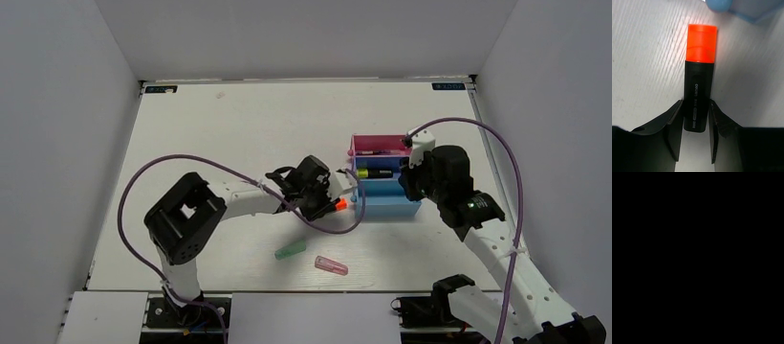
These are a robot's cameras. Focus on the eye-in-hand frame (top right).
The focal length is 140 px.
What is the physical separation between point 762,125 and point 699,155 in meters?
0.082

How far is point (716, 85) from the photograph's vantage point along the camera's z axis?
0.145 m

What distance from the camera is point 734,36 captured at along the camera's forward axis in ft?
0.436

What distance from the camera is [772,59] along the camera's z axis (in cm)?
13.5

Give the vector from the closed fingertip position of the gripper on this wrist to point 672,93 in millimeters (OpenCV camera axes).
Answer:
(-25, -11, 2)

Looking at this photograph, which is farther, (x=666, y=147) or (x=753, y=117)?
(x=753, y=117)

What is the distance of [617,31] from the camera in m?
0.141

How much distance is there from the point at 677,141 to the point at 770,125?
107mm

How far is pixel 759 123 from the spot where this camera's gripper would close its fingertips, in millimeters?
73

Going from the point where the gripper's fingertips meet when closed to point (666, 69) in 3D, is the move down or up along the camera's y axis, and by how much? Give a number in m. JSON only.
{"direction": "up", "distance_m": 0.035}

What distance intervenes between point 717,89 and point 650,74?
0.234 feet

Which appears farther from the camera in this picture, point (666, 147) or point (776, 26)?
point (776, 26)

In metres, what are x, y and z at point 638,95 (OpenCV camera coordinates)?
(-0.066, 0.011, 0.156)

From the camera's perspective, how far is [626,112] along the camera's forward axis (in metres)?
0.162

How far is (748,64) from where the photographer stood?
0.138m

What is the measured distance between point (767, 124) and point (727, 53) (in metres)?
0.089

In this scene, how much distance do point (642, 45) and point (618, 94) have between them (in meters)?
0.061

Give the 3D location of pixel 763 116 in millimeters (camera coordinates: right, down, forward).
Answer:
(70, 33, 149)

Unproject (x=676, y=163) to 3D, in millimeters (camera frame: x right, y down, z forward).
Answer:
(-15, 54, 97)

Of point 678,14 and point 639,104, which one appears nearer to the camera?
point 678,14

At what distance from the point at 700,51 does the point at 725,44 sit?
0.029 m

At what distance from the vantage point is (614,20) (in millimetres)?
139

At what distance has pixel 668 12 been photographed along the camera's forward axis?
13.3 cm

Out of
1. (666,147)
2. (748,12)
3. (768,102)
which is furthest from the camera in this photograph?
(768,102)

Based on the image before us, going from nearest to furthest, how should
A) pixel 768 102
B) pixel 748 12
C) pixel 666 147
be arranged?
1. pixel 666 147
2. pixel 748 12
3. pixel 768 102

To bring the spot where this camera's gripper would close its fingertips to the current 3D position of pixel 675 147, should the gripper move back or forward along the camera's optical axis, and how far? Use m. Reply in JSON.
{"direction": "back", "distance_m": 0.057}

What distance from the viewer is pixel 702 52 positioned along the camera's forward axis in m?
0.122
